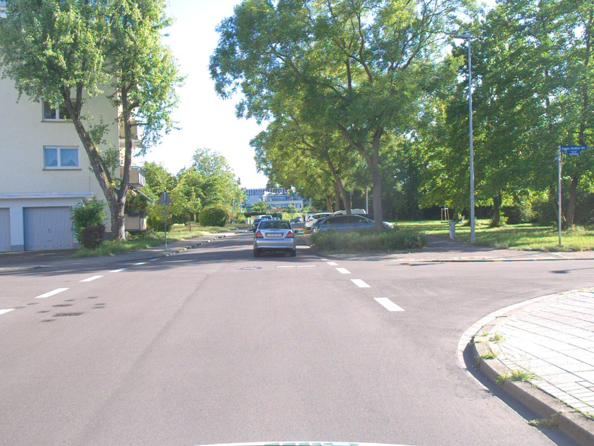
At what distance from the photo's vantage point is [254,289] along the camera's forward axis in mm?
12841

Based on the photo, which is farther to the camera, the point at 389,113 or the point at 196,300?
the point at 389,113

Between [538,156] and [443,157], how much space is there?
22.9 meters

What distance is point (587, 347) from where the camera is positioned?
21.5 feet

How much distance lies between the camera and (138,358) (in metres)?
6.68

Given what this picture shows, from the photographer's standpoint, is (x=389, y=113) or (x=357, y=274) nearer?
(x=357, y=274)

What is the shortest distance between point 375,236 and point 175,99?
54.3ft

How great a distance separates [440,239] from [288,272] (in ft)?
51.3

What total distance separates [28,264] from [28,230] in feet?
27.7

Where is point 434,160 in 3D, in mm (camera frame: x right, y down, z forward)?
(13612, -5891, 59770)

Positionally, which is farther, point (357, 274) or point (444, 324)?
point (357, 274)

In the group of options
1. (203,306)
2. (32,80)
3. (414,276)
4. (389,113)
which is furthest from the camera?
(32,80)

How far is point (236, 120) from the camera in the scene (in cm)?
2819

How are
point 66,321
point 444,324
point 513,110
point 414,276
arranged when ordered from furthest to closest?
1. point 513,110
2. point 414,276
3. point 66,321
4. point 444,324

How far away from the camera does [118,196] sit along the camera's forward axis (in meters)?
35.1

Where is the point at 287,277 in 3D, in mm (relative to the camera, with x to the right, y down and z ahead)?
(-239, 1303, 15176)

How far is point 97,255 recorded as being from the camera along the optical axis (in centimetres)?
2579

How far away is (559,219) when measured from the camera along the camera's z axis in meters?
31.3

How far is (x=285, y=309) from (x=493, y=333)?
3.55 meters

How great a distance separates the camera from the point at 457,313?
31.2ft

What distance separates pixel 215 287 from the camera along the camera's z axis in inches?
528

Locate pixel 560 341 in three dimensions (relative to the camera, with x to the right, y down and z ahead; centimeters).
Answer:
(302, 129, 697)

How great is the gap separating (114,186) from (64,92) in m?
5.92
